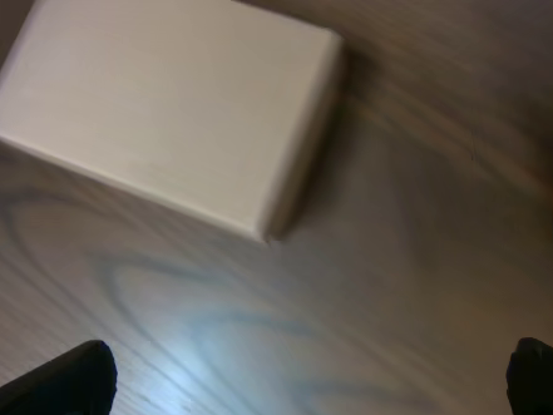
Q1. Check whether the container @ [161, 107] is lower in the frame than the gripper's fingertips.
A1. No.

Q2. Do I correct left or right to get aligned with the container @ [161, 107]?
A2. Left.

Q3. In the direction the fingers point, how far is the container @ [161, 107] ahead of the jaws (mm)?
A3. 185mm.

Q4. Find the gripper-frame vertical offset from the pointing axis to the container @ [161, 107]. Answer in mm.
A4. Up by 33mm.

